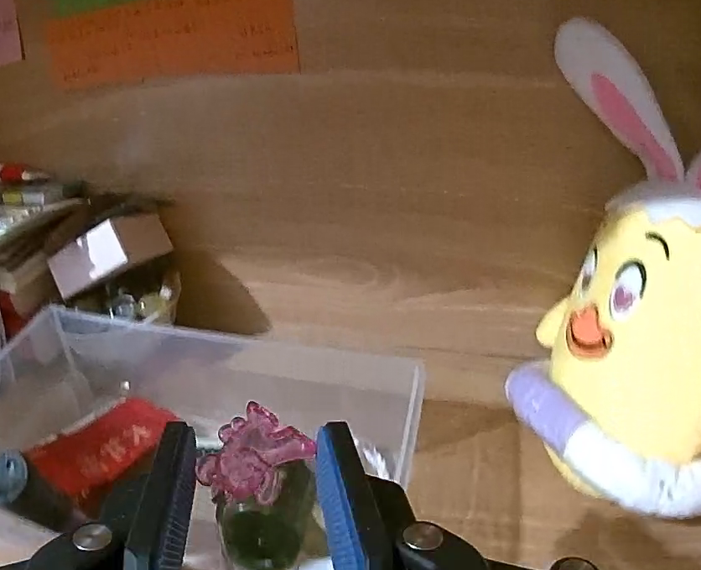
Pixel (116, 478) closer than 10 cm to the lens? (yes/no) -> No.
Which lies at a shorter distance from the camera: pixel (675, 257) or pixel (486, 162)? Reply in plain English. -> Between pixel (486, 162) and pixel (675, 257), the nearer to the camera turns out to be pixel (675, 257).
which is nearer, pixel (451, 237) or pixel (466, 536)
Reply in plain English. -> Weighing pixel (451, 237) against pixel (466, 536) for camera distance, the nearer is pixel (466, 536).
